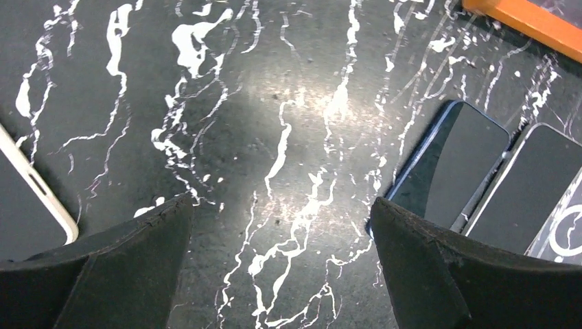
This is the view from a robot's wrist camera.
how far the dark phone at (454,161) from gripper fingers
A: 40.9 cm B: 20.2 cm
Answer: B
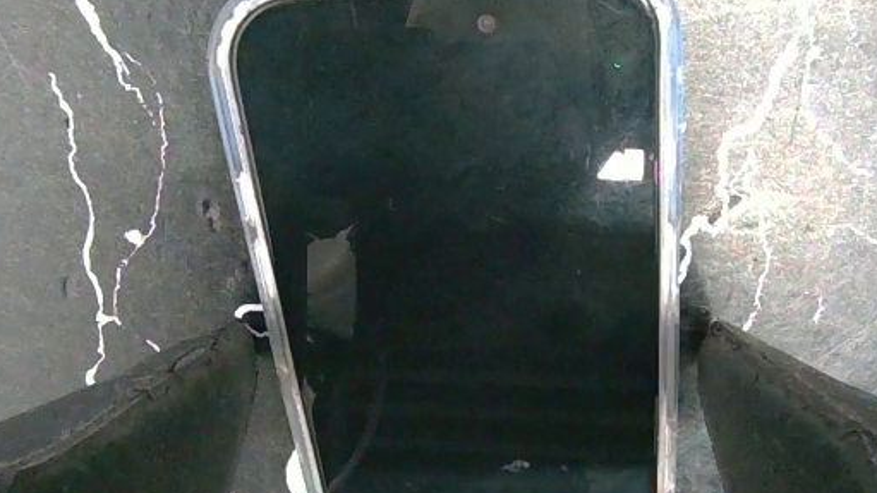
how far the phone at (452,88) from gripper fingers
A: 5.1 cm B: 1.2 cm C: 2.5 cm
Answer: A
